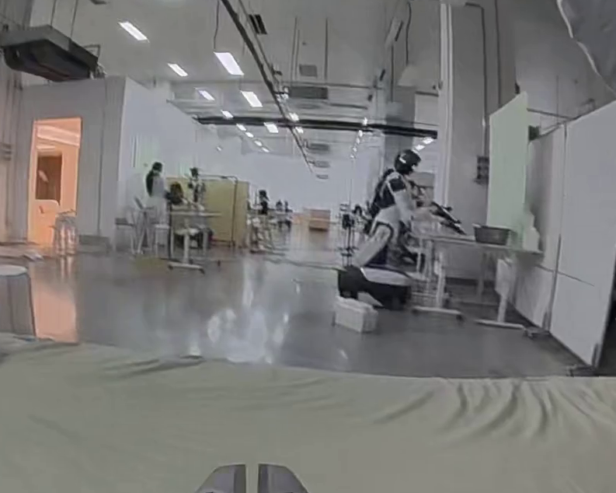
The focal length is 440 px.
(1) is pixel (x=509, y=218) more distant from the lens than pixel (x=113, y=238)
Solution: no
(2) Pixel (x=168, y=318) nearer to the lens than pixel (x=419, y=50)?
Solution: yes
(3) Taking 3 m as the threshold, is pixel (x=78, y=15) beyond it from the camera?
Solution: yes
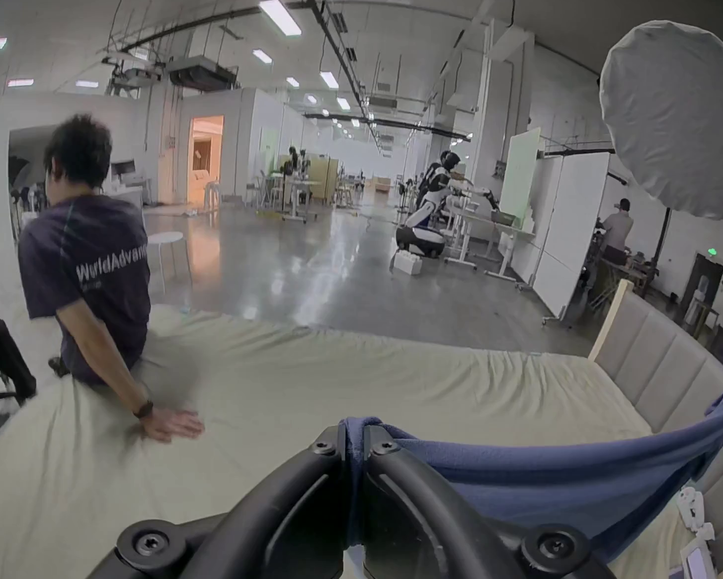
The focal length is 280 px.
(4) is pixel (x=254, y=529) more distant from the lens than pixel (x=149, y=473)
Solution: no
(5) Pixel (x=339, y=212) nearer to the lens than pixel (x=472, y=147)?
Solution: no
(6) Taking 0.2 m as the threshold, is pixel (x=488, y=479) beyond it from the camera?
Solution: no
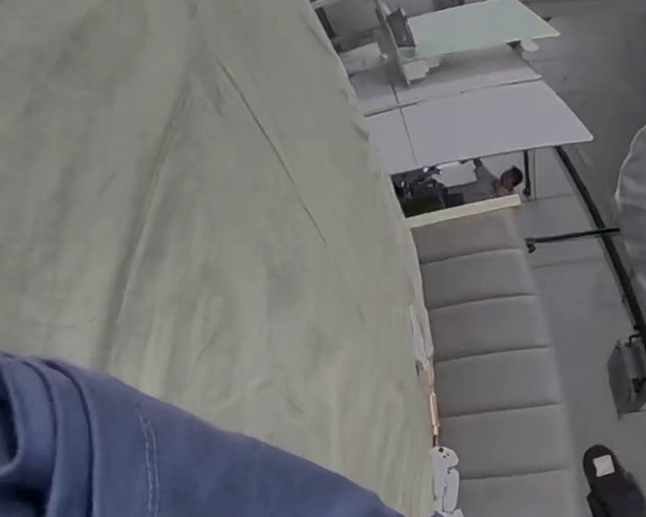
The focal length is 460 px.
(7) is pixel (x=415, y=69) more distant from the lens than pixel (x=61, y=120)
Solution: yes
(8) Pixel (x=463, y=159) nearer to the lens than pixel (x=527, y=391)?
Solution: no
(9) Taking 1 m as the threshold, is pixel (x=502, y=115) beyond it from the camera?
Solution: yes
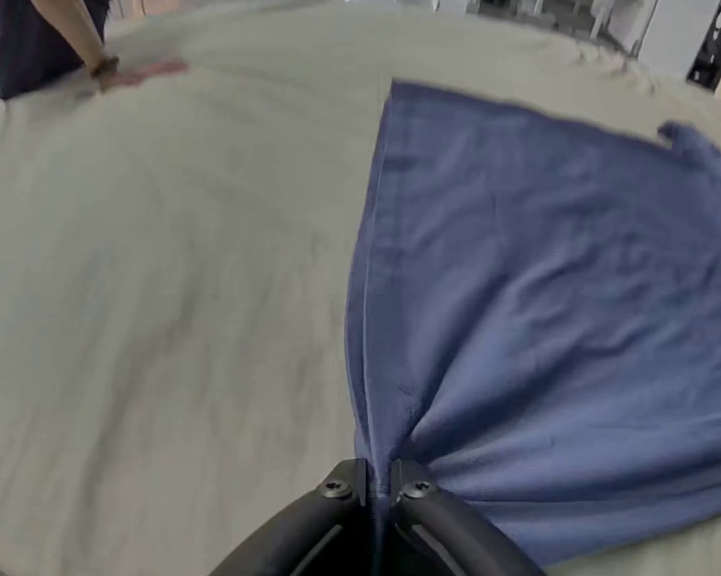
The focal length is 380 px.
(10) is pixel (x=588, y=382) more distant from the lens than pixel (x=308, y=165)
Solution: no
(11) Pixel (x=101, y=338) nearer to the lens than pixel (x=212, y=545)?
Solution: no
(12) Taking 1.1 m as the threshold, is pixel (x=179, y=53) beyond it from the camera?
Solution: no
